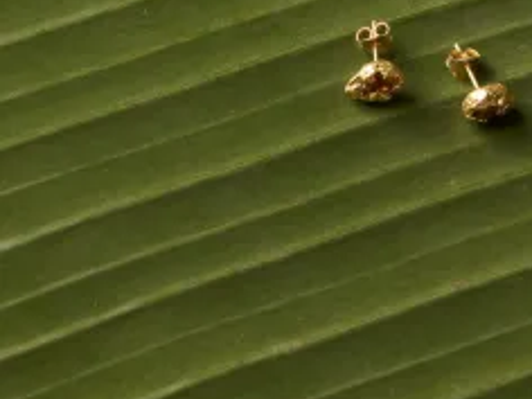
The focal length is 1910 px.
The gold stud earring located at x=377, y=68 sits 34 centimeters from the camera.
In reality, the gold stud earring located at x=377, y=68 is 1 centimeter wide.
